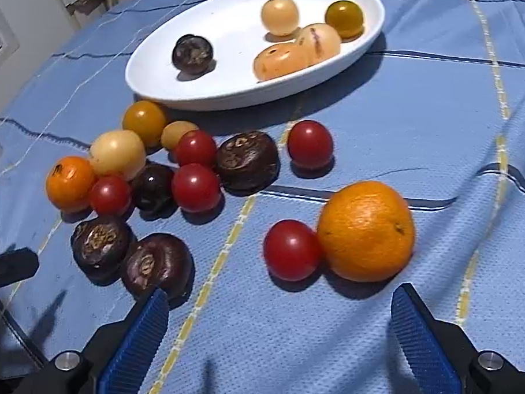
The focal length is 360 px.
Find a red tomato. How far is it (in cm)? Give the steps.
Position in the image: (293, 255)
Edges: (281, 220), (302, 279)
Size in the image = sqrt((302 - 281)**2 + (279 - 220)**2) = 63 px
Physical size ~ 3.0 cm
Depth = focal length * physical size / size in the image = 360 * 3.0 / 63 = 17.1 cm
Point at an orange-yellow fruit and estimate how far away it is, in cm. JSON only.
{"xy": [367, 223], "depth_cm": 14.5}
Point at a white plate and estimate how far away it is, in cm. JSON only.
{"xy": [226, 19], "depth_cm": 39.3}
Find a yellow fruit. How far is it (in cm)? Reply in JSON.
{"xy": [116, 153], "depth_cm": 22.8}
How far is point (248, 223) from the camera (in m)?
0.21
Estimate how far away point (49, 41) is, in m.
1.18
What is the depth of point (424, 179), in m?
0.20
